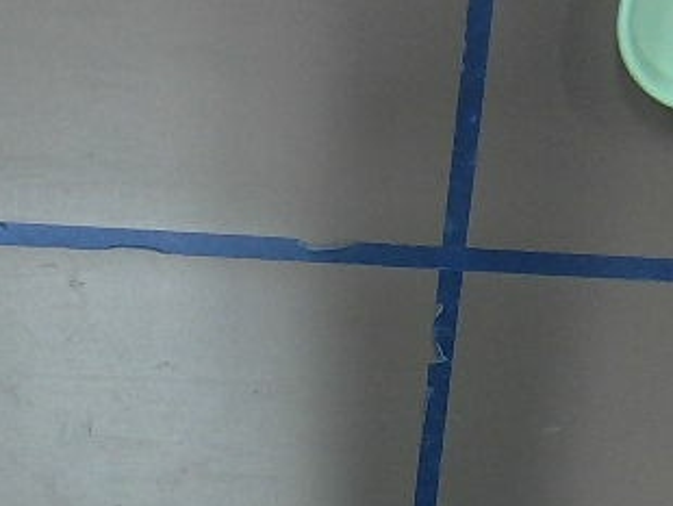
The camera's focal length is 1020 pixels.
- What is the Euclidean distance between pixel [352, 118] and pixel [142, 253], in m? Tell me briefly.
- Around 0.103 m.
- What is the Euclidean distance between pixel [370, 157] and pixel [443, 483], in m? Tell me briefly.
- Around 0.148 m.
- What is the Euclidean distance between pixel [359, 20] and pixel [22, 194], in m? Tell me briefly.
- Around 0.154 m.
